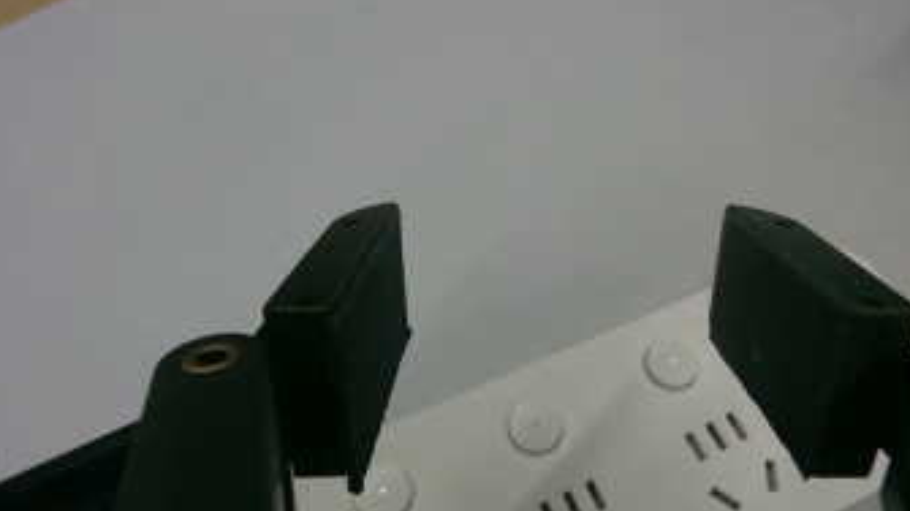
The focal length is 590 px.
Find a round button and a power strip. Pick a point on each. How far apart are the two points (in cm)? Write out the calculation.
Round button: at (536, 425), depth ~ 15.7 cm
Power strip: at (593, 482), depth ~ 15.0 cm
Offset in the image plane ~ 1.9 cm
Depth offset = 15.7 - 15.0 = 0.7 cm
Total distance = sqrt(offset in the image plane**2 + depth offset**2) = sqrt(1.9**2 + 0.7**2) = 2.0 cm
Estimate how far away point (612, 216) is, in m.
0.233
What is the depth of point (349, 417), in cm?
7.9
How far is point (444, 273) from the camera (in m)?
0.221
